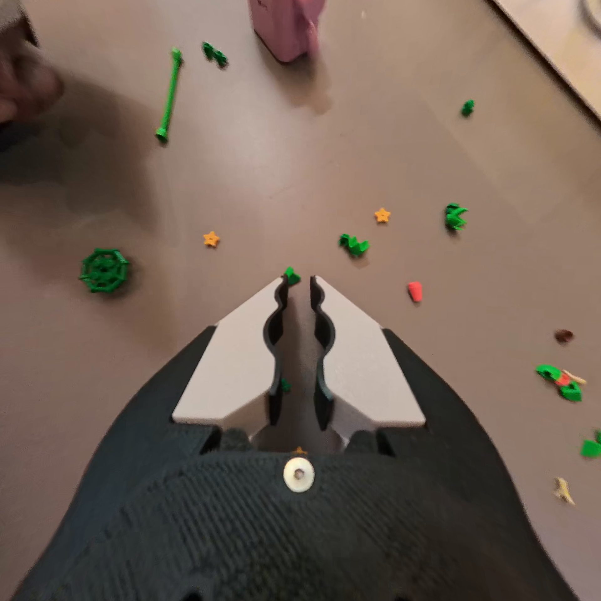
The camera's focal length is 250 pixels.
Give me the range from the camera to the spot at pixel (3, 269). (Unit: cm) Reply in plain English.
Roughly 16.6 cm from the viewpoint.
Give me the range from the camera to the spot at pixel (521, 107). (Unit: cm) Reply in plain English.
Roughly 18.3 cm from the viewpoint.
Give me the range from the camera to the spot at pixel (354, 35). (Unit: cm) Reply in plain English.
Roughly 19.0 cm from the viewpoint.
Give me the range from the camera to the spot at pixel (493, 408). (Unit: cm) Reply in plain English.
Roughly 15.6 cm from the viewpoint.
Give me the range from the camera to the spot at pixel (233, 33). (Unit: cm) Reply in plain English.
Roughly 18.9 cm from the viewpoint.
